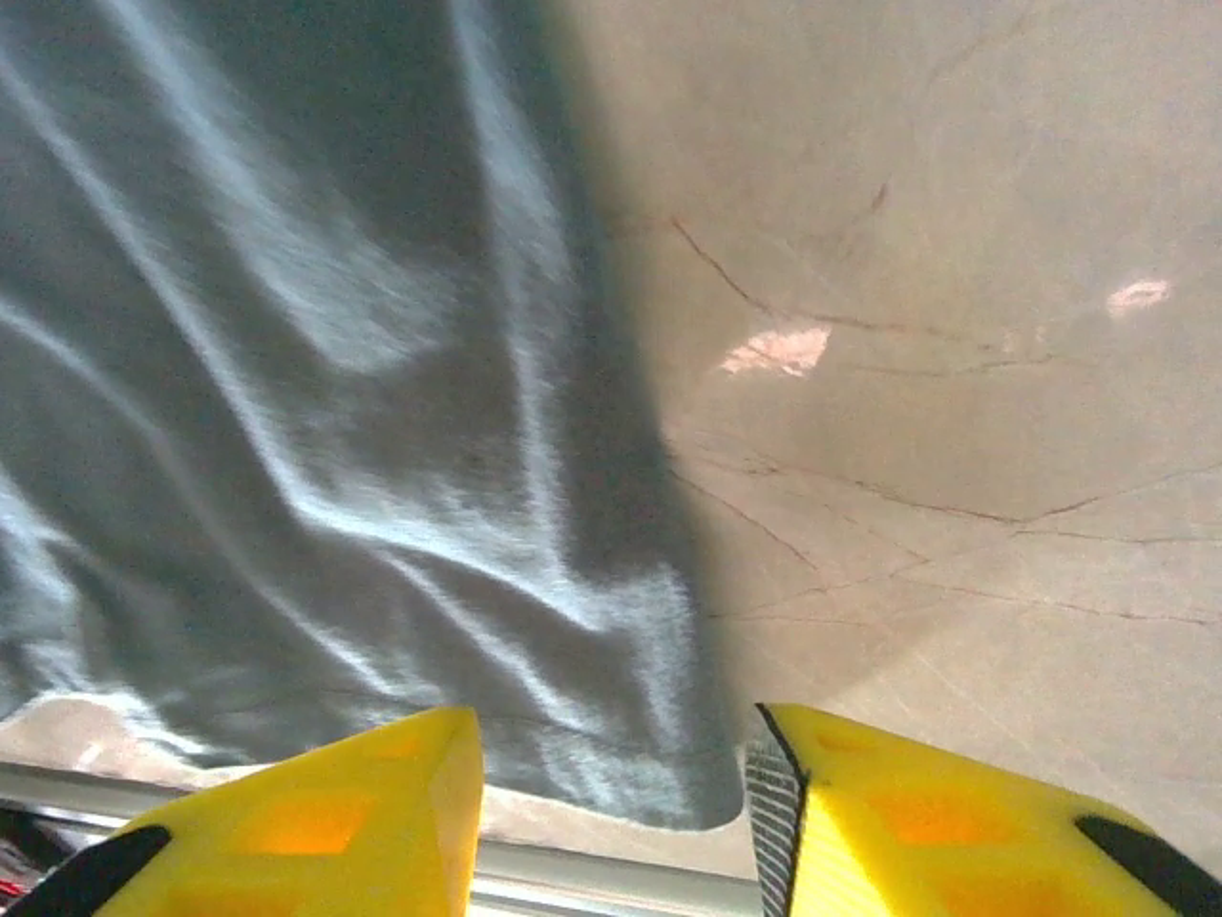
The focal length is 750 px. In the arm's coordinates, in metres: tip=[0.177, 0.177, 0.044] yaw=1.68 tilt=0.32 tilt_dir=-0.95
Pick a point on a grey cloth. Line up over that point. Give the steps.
Grey cloth: pixel (333, 467)
Where the gripper would land: (669, 569)
Offset right in the image ≈ -0.058 m
Offset up in the image ≈ 0.010 m
Image right, in the arm's axes = (cos(yaw), sin(yaw)) = (cos(1.68), sin(1.68)) = (-0.109, 0.994)
Image up, in the arm's axes = (-sin(yaw), cos(yaw)) = (-0.994, -0.109)
Move = offset right × image right + offset up × image up = -0.058 × (-0.109, 0.994) + 0.010 × (-0.994, -0.109) = (-0.004, -0.059) m
New position = tip + move = (0.177, 0.177) + (-0.004, -0.059) = (0.173, 0.118) m
Distance to move = √((-0.004)² + (-0.059)²) = 0.059 m
Lined up before moving (within 0.02 m)? 0.059 ≥ 0.02, so no
